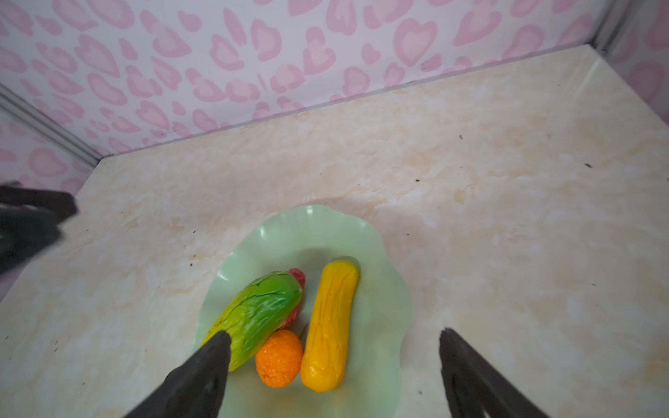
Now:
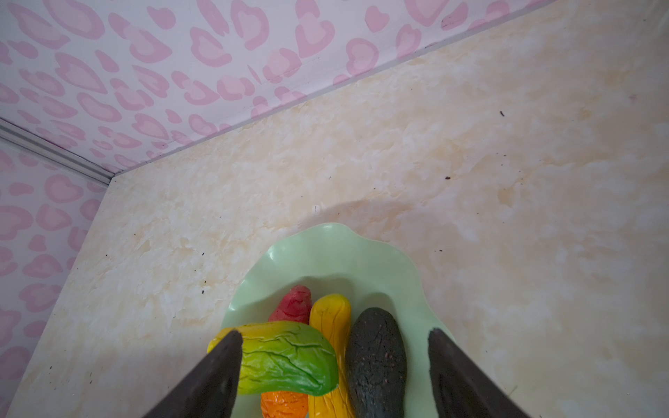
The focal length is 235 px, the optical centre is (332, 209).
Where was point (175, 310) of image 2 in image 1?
[159, 281]
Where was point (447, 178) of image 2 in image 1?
[417, 180]
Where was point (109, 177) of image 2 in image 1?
[97, 158]
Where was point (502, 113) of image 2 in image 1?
[461, 136]
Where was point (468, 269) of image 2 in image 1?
[428, 248]
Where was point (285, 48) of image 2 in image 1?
[293, 64]
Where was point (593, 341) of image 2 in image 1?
[513, 300]
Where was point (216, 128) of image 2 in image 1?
[217, 125]
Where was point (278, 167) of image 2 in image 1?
[274, 162]
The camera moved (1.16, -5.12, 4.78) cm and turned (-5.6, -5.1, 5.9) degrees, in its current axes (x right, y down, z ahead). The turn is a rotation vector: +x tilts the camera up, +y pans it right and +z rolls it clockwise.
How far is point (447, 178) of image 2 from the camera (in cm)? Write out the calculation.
Same point in image 1: (417, 180)
Lens distortion: small
With the camera's turn undone = (417, 180) rotated by (5.6, 5.1, -5.9) degrees = (439, 145)
Disparity in y = 145 - 178 = -33 px
Pixels from centre = 145 - 209 = -64 px
Depth = (focal length × move down - pixels from centre × move ahead) / disparity = (235 × (-5.12) - (-64) × 4.78) / (-33) = (-1203.2 - (-305.92)) / (-33) = -897.28 / (-33) = 27.2 cm
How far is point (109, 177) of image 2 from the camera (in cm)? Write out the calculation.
Same point in image 1: (97, 158)
Lens distortion: small
With the camera's turn undone = (97, 158) rotated by (5.6, 5.1, -5.9) degrees = (127, 161)
Disparity in x = 127 - 109 = 18 px
Pixels from centre = 127 - 332 = -205 px
Depth = (focal length × move right - pixels from centre × move ahead) / disparity = (235 × 1.16 - (-205) × 4.78) / 18 = (272.6 - (-979.9)) / 18 = 1252.5 / 18 = 69.6 cm
